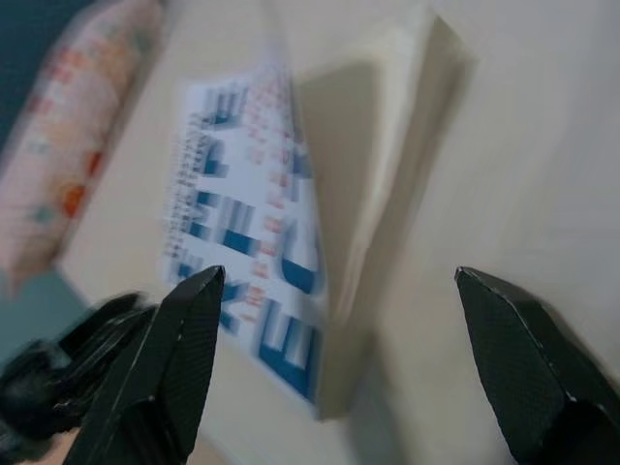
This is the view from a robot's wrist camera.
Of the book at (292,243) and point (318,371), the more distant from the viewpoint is the book at (292,243).
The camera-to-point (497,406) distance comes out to 85 millimeters.
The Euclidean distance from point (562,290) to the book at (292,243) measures 84 millimeters.
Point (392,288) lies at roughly 125 millimeters from the camera.
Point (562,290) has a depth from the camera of 95 millimeters.
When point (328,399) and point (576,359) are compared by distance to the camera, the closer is point (576,359).
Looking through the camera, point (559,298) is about 95 millimeters away.
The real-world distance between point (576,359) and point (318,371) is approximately 71 millimeters.
